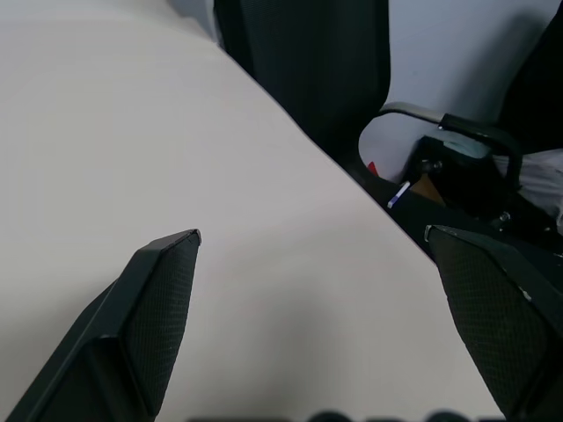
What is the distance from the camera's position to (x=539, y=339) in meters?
0.061

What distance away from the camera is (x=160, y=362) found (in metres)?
0.075

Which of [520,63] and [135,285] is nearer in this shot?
[135,285]

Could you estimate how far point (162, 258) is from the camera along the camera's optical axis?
0.248 feet

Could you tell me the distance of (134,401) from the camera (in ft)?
0.219

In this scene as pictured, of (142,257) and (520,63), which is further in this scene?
(520,63)

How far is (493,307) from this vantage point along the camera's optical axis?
0.074m

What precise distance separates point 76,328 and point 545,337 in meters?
0.082

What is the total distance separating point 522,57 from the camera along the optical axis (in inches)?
35.21

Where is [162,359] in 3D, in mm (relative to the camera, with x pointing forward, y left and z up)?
(76, 25, -33)

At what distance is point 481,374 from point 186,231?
0.082 metres

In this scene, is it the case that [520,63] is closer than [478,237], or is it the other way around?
[478,237]

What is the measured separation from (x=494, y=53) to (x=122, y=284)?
1.067 meters

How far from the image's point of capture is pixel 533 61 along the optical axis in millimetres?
873

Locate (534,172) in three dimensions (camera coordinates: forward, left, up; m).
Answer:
(0.825, -0.619, 0.091)

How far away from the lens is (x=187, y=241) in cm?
9.4

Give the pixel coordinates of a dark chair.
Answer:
(308, 61)
